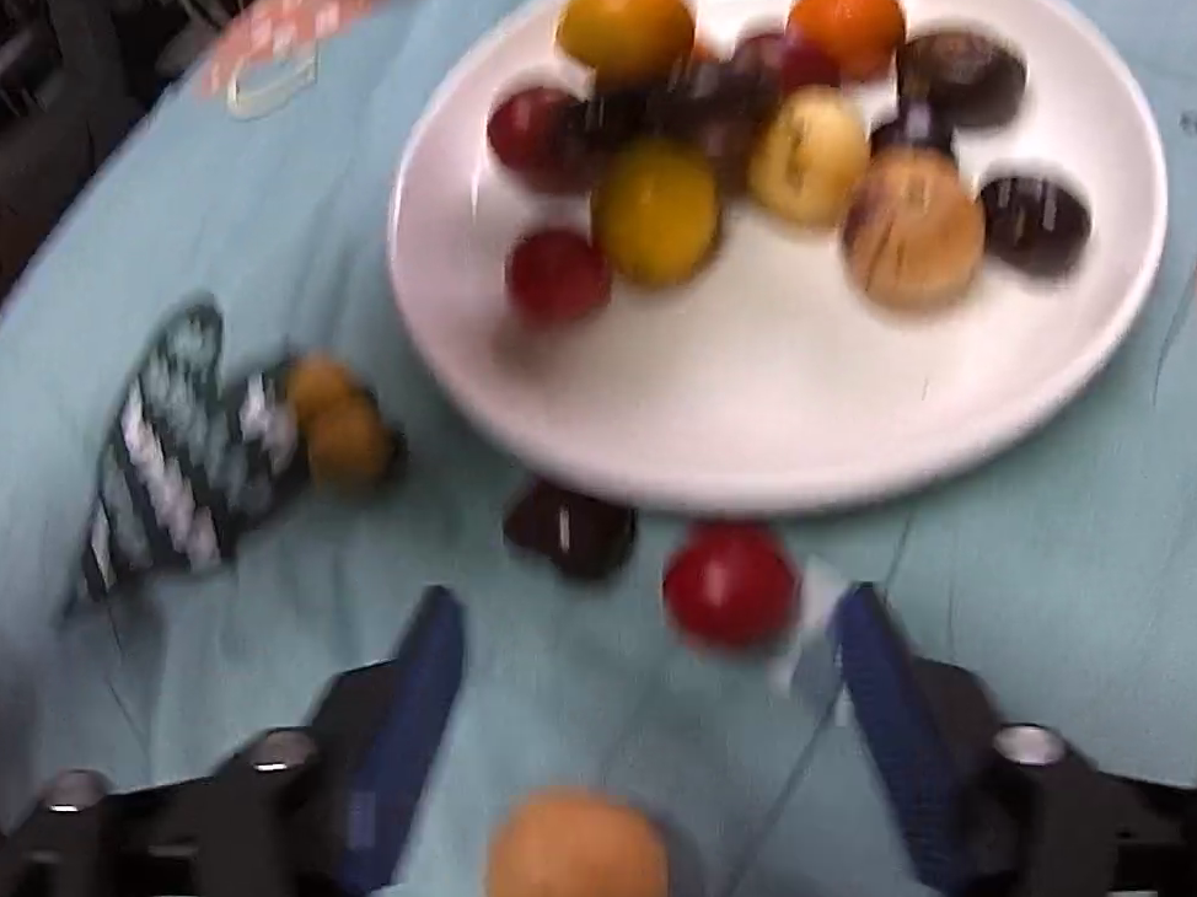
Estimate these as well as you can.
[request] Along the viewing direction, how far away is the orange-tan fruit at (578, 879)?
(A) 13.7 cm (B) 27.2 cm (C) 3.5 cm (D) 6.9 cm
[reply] (A) 13.7 cm
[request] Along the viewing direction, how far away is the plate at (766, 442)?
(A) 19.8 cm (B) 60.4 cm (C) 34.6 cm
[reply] (A) 19.8 cm
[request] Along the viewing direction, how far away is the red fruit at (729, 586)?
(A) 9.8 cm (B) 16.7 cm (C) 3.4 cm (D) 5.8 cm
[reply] (B) 16.7 cm
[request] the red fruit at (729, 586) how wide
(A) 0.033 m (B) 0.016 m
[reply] (A) 0.033 m
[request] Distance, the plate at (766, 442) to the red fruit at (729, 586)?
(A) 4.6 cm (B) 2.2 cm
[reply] (A) 4.6 cm
